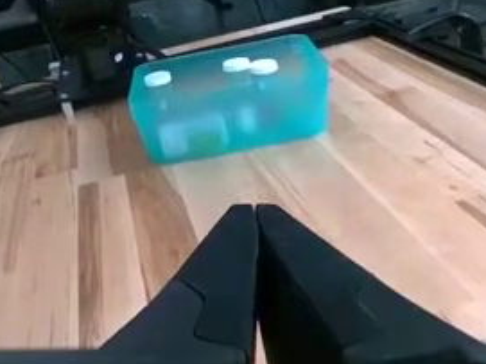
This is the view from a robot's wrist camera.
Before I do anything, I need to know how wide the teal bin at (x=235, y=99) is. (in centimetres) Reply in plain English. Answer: Around 17.4 centimetres, I'd say.
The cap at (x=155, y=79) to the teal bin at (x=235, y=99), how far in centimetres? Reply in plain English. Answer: Roughly 9.5 centimetres.
